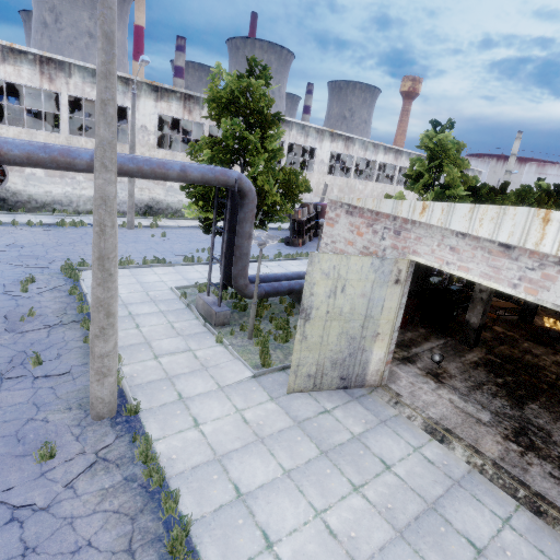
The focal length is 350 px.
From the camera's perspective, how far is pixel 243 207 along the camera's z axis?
11.8 meters

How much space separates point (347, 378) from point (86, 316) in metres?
8.58

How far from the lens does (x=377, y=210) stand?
30.6 feet

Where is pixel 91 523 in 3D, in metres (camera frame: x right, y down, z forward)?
(-2.91, 3.78, 5.94)

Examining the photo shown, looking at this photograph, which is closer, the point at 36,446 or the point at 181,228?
the point at 36,446

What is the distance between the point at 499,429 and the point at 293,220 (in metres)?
19.3

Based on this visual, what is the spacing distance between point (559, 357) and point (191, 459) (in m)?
14.5

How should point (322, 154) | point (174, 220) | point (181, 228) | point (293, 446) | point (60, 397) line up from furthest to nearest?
point (322, 154) → point (174, 220) → point (181, 228) → point (60, 397) → point (293, 446)

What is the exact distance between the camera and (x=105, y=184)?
6.42 meters

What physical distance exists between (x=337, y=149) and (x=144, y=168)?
31.7 meters

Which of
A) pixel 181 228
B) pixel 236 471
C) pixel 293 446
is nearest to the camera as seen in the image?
pixel 236 471

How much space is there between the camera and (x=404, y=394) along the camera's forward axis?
32.5ft

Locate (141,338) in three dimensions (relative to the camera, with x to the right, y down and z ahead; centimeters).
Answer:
(-422, 177, 1130)

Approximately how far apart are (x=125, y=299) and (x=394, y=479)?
434 inches

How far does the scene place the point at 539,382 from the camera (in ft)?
37.6

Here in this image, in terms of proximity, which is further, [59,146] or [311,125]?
[311,125]

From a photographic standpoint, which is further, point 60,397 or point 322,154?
point 322,154

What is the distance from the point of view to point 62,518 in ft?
19.6

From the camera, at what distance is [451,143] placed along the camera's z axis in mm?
20387

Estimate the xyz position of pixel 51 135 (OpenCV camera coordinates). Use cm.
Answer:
(-1499, -967, 2395)

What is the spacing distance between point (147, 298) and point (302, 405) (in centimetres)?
804

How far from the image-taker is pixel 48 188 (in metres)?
24.9

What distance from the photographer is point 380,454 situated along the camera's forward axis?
25.8 ft
